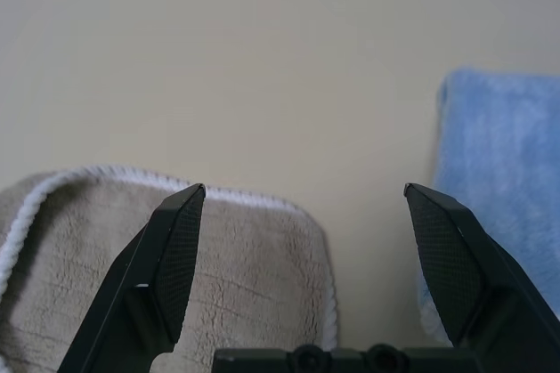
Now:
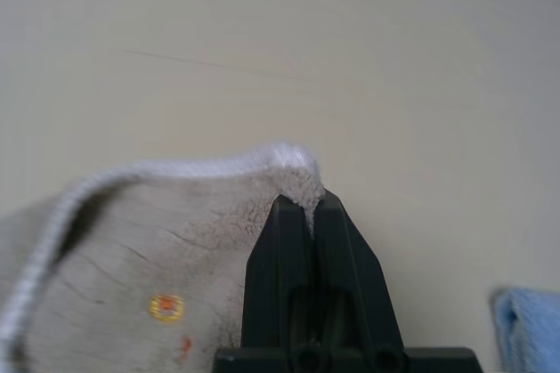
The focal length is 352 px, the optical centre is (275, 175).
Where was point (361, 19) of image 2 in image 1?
out of view
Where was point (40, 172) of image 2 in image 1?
[53, 12]
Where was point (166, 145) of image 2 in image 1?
out of view
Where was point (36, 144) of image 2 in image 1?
out of view
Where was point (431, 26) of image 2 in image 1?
out of view
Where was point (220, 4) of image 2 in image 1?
out of view
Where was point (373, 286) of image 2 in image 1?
on the gripper
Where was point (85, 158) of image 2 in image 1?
[86, 1]
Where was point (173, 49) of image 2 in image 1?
out of view
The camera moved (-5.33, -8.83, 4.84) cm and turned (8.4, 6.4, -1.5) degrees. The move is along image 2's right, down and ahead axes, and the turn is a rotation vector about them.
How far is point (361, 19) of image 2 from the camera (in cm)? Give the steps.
In image 1: out of view, so can't triangulate
Depth ≈ 32.3 cm
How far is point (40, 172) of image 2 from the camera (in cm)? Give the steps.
In image 1: (53, 12)
Lens distortion: small
Corrected for the turn = (53, 12) rotated by (-8.4, -6.4, 1.5) degrees = (13, 55)
Shift in y = 55 - 172 = -117 px
Pixels from centre = 55 - 175 = -120 px
Depth = (focal length * move down - pixels from centre * move ahead) / shift = (352 * (-8.83) - (-120) * 4.84) / (-117) = (-3108.16 - (-580.8)) / (-117) = -2527.36 / (-117) = 21.6 cm
